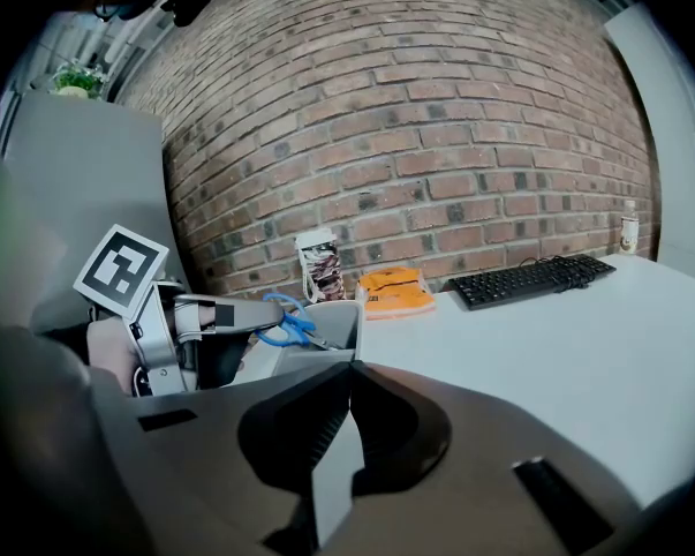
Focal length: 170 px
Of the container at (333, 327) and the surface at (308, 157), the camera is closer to the container at (333, 327).
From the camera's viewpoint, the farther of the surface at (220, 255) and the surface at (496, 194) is the surface at (220, 255).
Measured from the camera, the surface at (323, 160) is 34.3 cm away.
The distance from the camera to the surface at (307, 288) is 34.0 cm.
